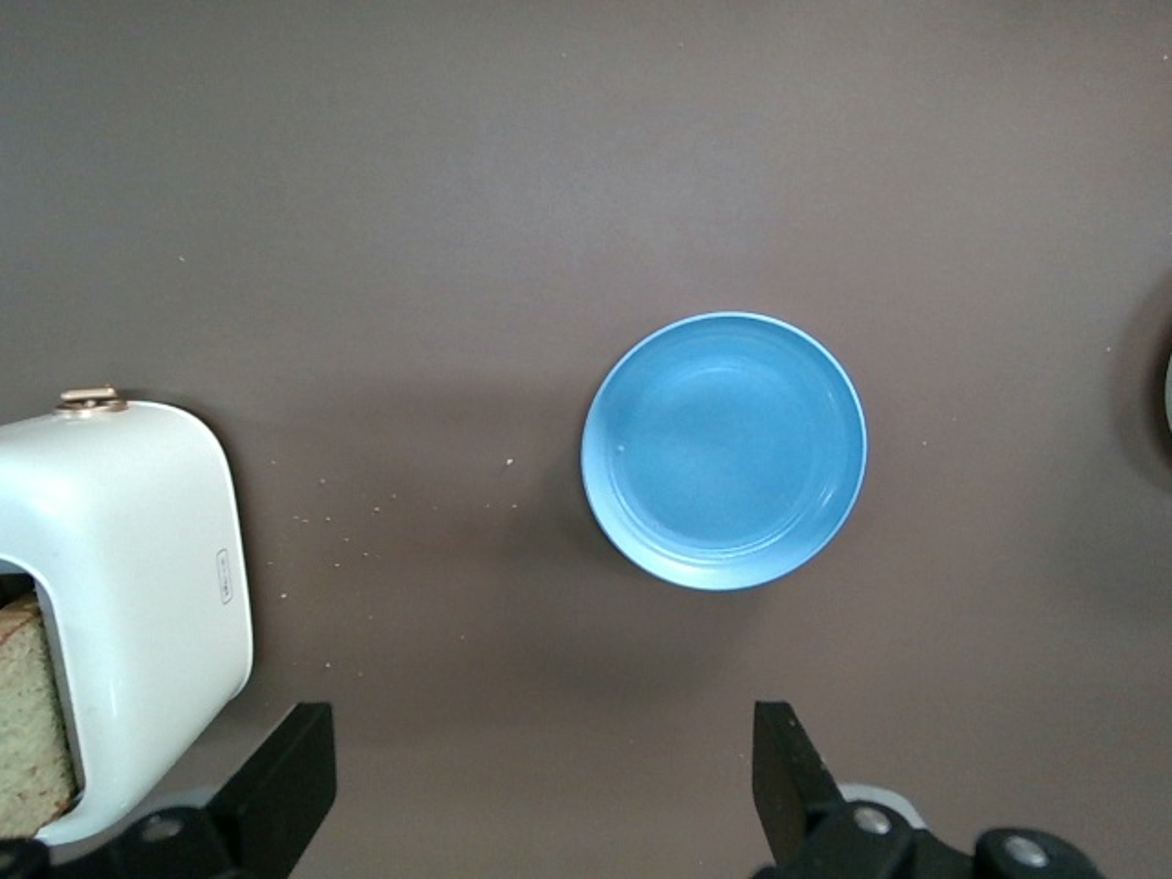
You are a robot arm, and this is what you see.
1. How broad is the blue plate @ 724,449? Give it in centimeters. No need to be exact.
20
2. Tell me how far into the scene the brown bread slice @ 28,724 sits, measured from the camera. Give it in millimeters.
356
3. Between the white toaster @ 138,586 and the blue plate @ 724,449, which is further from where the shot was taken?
blue plate
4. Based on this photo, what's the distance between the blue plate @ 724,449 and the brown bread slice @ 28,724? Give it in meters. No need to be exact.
0.43
